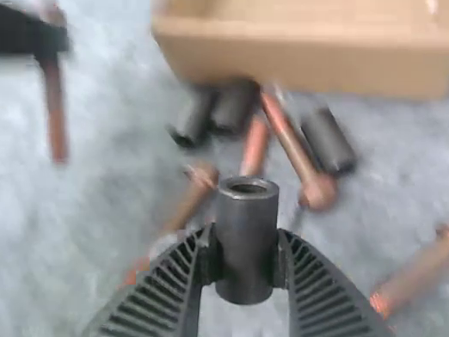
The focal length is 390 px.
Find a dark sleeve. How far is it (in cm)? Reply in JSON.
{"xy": [244, 239], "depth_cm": 11.4}
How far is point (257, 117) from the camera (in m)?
0.22
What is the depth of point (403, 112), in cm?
21.3
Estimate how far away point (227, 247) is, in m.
0.12
